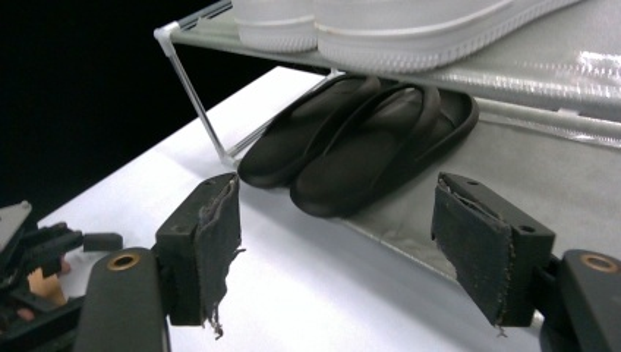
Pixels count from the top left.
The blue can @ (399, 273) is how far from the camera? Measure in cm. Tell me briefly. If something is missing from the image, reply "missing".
missing
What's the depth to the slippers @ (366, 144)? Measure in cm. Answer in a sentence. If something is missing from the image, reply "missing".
The distance between the camera and the slippers @ (366, 144) comes out to 37 cm.
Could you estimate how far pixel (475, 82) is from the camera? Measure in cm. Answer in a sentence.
The estimated depth of pixel (475, 82) from the camera is 15 cm.
